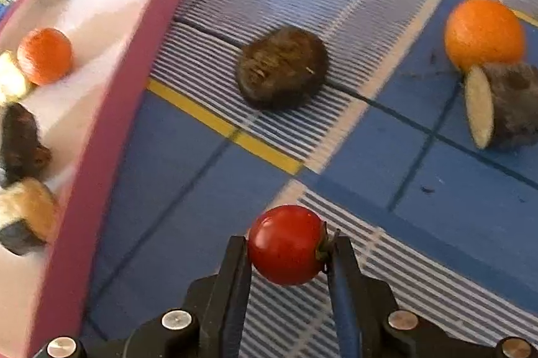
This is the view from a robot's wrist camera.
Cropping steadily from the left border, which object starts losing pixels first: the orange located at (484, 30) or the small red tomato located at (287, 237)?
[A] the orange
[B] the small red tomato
B
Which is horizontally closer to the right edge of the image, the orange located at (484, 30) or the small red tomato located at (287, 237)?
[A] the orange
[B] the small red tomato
A
